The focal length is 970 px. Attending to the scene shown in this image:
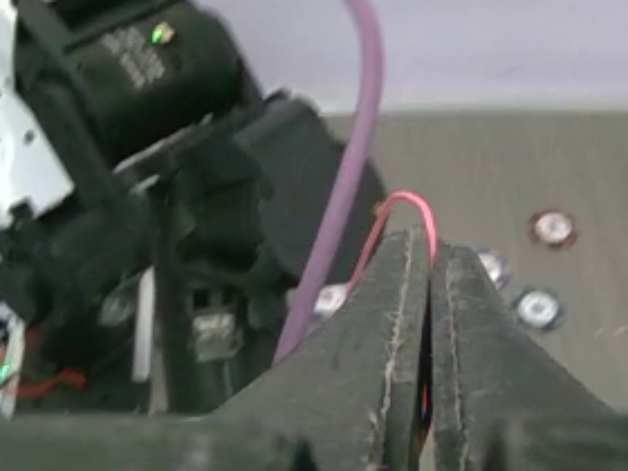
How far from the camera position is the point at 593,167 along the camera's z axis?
819mm

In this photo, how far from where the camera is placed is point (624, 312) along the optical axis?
28.19 inches

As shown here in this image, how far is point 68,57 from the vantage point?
15.27 inches

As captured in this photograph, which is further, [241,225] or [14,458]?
[241,225]

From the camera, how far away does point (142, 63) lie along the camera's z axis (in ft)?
1.296

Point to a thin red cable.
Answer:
(429,223)

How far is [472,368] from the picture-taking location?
0.305ft

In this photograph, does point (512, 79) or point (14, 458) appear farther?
point (512, 79)

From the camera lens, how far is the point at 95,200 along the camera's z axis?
1.354 ft

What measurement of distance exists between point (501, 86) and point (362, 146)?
23.91 inches

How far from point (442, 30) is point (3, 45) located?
21.48 inches

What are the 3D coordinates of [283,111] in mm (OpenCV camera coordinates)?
(-10, -46, 357)

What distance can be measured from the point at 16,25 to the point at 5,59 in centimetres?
2.3

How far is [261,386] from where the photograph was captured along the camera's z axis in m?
0.092

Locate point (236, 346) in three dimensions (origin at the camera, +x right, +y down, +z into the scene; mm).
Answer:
(-30, 44, 408)

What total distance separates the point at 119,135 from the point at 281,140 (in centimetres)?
7.5

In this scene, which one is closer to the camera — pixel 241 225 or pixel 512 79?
pixel 241 225

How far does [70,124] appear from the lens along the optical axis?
1.292ft
